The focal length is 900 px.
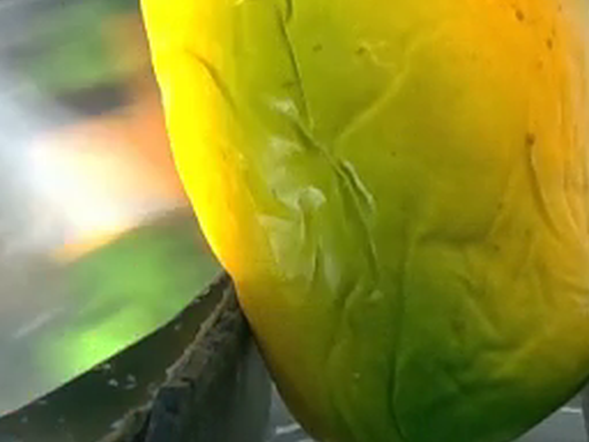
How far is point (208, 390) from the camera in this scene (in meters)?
0.105

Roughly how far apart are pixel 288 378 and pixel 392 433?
0.59 inches

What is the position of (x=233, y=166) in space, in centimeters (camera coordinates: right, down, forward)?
(-0.7, -0.6, 10.9)

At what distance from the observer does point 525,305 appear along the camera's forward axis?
106mm

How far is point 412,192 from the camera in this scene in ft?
0.337

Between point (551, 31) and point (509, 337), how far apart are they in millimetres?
37

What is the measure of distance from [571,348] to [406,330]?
0.021 meters

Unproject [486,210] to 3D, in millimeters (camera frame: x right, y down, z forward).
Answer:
(22, -1, 103)

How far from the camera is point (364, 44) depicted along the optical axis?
0.101 metres

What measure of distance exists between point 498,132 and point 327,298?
28 millimetres

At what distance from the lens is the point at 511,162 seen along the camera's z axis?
0.335 ft

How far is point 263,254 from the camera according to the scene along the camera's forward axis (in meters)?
0.111

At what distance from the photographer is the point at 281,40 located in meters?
0.103

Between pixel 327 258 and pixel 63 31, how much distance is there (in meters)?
0.407

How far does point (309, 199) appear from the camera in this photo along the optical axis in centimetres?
10.6

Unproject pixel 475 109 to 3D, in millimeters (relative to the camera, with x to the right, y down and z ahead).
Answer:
(21, -13, 101)

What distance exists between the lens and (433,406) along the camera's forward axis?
108 mm

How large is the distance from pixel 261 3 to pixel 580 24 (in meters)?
0.039
